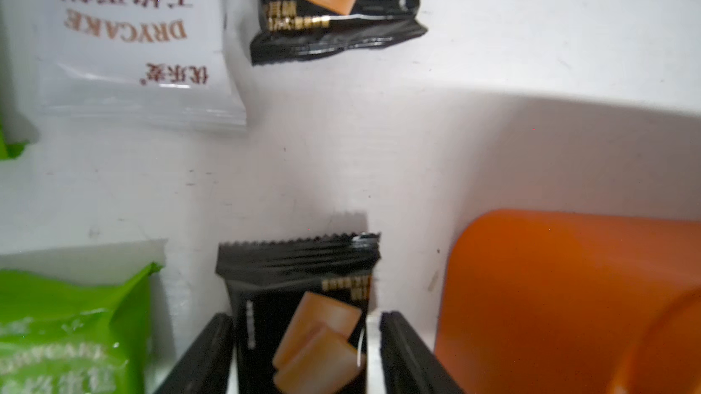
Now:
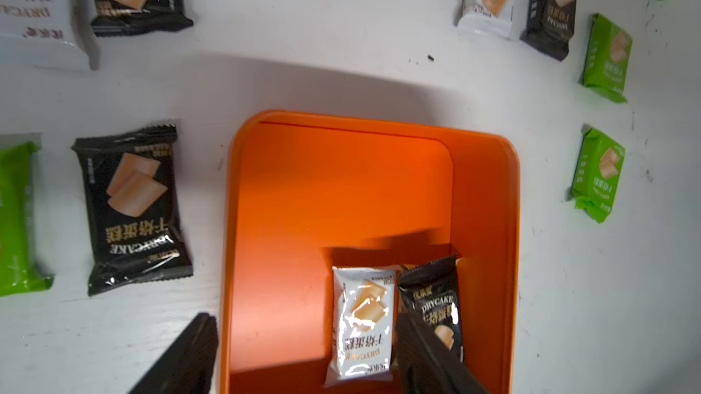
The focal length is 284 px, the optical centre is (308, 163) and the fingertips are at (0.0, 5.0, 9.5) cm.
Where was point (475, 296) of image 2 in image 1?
out of view
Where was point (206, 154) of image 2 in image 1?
[412, 266]
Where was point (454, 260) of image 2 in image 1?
out of view
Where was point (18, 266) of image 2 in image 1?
out of view
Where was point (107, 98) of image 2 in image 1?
[266, 179]
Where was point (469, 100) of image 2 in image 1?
out of view
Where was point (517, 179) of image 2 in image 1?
out of view
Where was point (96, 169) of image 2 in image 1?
[259, 322]
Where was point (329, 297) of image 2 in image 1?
out of view
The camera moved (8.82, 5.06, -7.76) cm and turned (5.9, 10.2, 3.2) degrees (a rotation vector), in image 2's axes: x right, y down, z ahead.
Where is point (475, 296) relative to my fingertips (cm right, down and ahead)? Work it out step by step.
Same point in image 1: out of view, so can't triangulate
Depth by eye ≈ 21.2 cm
Right of the camera ≈ 12.5 cm
Down from the camera ≈ 9.3 cm
Offset = (right, down, depth) - fingertips = (12.5, 9.3, 21.2) - (0.0, 5.0, 9.5) = (12.5, 4.3, 11.7) cm
Would closing now pinch that exact spot? no
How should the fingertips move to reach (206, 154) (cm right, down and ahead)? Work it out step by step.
Same point in image 1: (412, 266)
Lens distortion: small
Without the rotation = (412, 266) rotated by (-5.9, -10.2, -3.2) degrees = (367, 290)
Parallax in x = 367 - 206 = 161 px
Pixels from centre = 367 - 308 = 59 px
Depth = (focal length · move right - pixels from centre · move ahead) / parallax = (284 · 8.82 - 59 · (-7.76)) / 161 = (2504.88 - (-457.84)) / 161 = 2962.72 / 161 = 18.4 cm
Right of the camera = (x - centre x) · depth / focal length = (206 - 308) · 18.4 / 284 = -6.6 cm
Down from the camera = (y - centre y) · depth / focal length = (154 - 163) · 18.4 / 284 = -0.6 cm
Offset = (right, down, depth) - fingertips = (-6.6, -0.6, 18.4) - (0.0, 5.0, 9.5) = (-6.6, -5.6, 8.9) cm
Would closing now pinch that exact spot? no
